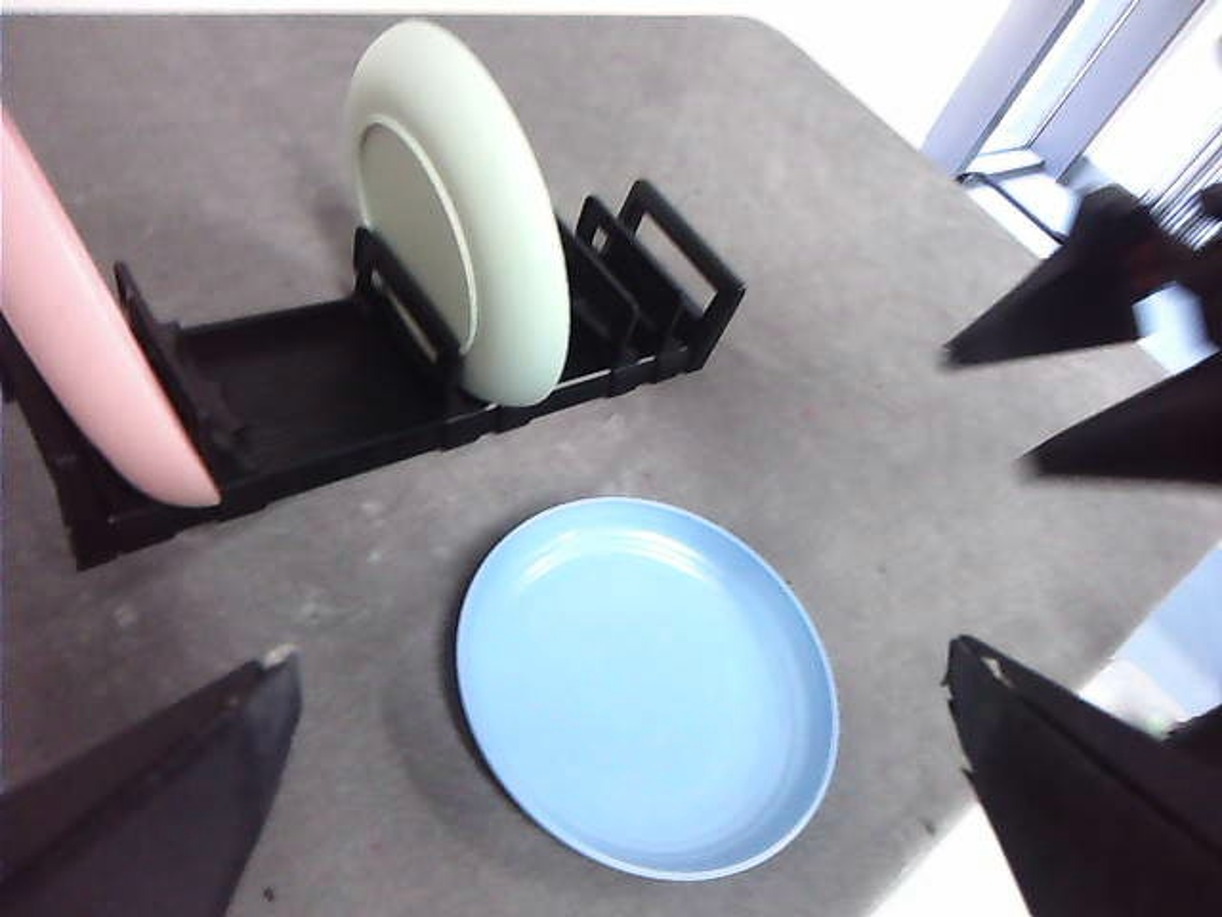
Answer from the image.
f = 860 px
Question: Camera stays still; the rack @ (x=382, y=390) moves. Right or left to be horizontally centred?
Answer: right

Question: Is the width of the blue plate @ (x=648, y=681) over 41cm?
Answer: no

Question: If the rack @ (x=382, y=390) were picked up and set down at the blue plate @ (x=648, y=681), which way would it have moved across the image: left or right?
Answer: right

